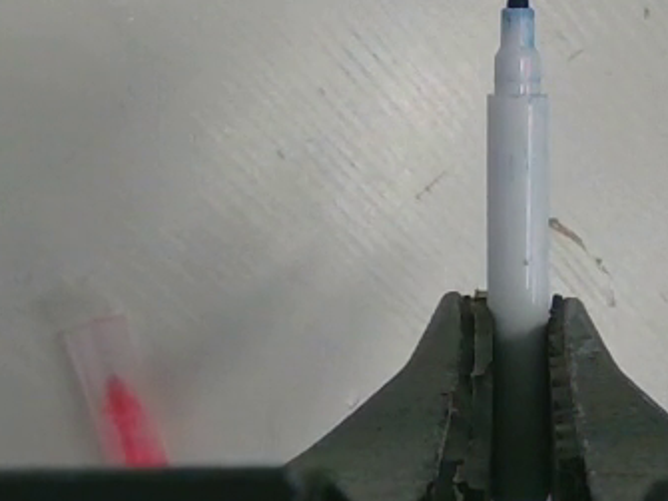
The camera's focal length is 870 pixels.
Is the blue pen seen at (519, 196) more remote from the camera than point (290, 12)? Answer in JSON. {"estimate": false}
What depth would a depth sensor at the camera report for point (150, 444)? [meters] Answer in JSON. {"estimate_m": 0.224}
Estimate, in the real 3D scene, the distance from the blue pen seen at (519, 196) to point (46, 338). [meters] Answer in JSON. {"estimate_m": 0.135}
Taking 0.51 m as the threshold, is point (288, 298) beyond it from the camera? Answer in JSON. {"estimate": false}
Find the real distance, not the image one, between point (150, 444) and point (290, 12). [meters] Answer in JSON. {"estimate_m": 0.110}
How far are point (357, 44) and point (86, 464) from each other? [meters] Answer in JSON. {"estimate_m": 0.120}
